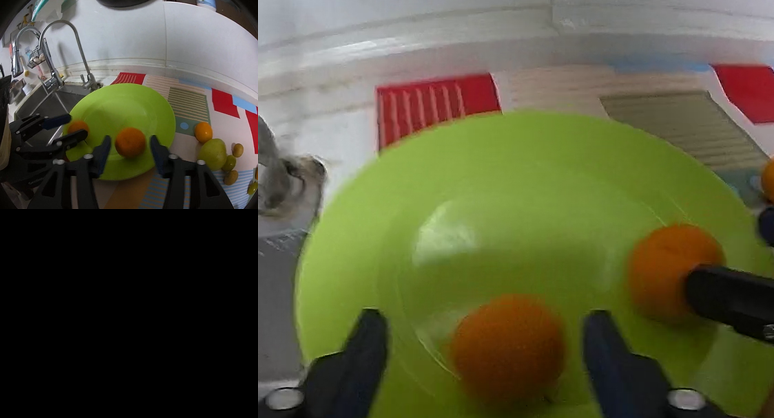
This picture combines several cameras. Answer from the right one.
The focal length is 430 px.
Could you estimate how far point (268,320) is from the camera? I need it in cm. 19.4
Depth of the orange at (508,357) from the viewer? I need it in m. 0.130
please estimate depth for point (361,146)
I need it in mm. 273
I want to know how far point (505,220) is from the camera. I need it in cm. 21.3
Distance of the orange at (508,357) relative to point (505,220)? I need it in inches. 3.6
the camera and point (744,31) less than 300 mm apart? No.
